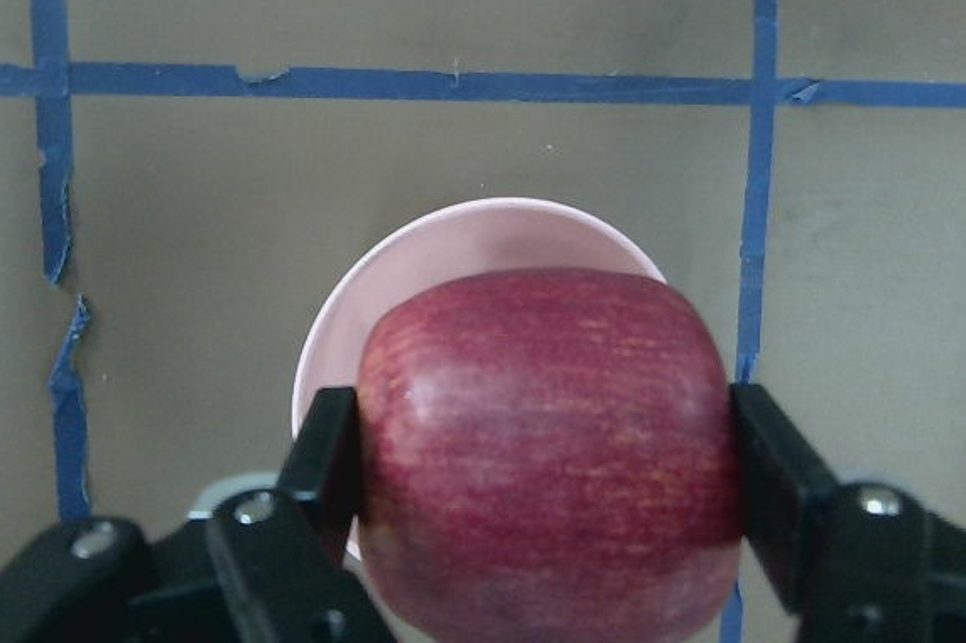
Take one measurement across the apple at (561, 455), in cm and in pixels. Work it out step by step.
Actual size ≈ 6.6 cm
Endpoints: (364, 458), (734, 454)
Apparent size = √((734 − 364)² + (458 − 454)²) = 370 px
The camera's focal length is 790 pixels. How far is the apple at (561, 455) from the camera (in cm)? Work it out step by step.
Distance from the camera = focal length × actual size / apparent size = 790 × 6.6 / 370 = 14.1 cm
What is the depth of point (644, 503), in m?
0.131
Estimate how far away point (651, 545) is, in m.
0.131
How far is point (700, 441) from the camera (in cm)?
13.7
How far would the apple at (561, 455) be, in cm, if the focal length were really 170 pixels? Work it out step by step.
Distance from the camera = focal length × actual size / apparent size = 170 × 6.6 / 370 = 3.0 cm
